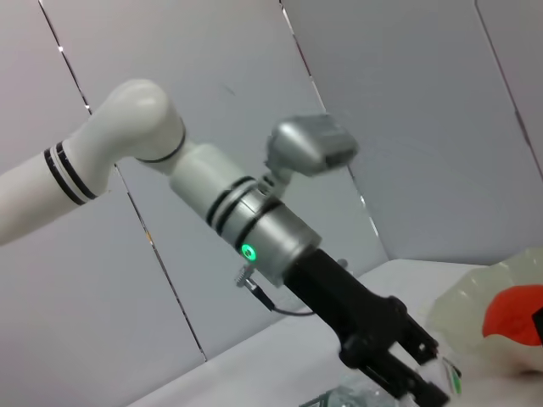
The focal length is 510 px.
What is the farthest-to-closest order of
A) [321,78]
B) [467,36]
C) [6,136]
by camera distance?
[321,78] → [6,136] → [467,36]

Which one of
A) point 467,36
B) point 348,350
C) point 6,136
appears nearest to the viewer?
point 348,350

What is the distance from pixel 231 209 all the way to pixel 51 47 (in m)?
0.559

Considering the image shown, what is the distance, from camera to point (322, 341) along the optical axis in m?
0.753

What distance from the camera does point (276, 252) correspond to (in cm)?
42.4

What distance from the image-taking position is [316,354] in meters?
0.712

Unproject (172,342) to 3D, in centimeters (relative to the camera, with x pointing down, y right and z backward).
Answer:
(23.5, -17.8, -87.6)

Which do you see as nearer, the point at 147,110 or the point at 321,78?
the point at 147,110

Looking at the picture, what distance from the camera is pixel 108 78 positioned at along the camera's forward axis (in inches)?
33.42

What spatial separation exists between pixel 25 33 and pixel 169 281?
0.455 metres

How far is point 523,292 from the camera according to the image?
47.8 centimetres

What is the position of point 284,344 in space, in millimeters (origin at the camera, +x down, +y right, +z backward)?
(220, 11, -807)

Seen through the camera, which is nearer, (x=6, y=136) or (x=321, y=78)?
(x=6, y=136)

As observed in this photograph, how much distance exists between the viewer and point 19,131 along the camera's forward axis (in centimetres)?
79.7

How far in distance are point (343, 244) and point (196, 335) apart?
0.322m

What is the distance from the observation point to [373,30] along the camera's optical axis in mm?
794

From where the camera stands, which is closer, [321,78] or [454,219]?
[454,219]

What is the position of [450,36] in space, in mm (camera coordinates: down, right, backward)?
(-221, 227, -679)

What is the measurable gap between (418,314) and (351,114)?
15.22 inches

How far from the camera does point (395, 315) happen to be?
419 millimetres

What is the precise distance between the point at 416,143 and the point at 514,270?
11.41 inches

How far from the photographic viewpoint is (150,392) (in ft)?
2.819

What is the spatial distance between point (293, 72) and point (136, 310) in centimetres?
51.3
